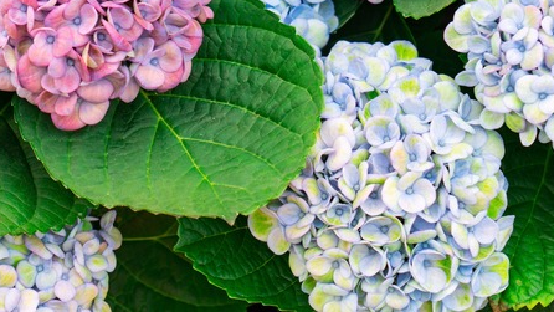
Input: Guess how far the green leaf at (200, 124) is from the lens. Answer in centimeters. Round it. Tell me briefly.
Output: Relative to the camera, the green leaf at (200, 124) sits at a depth of 84 centimeters.
